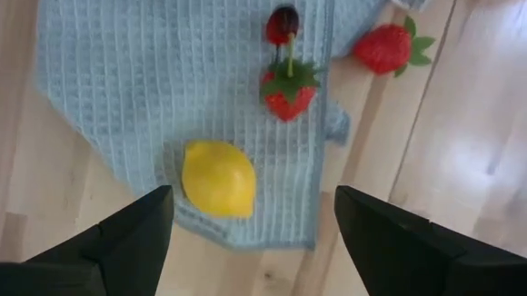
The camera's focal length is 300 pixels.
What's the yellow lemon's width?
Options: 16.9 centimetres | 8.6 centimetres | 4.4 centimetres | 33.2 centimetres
4.4 centimetres
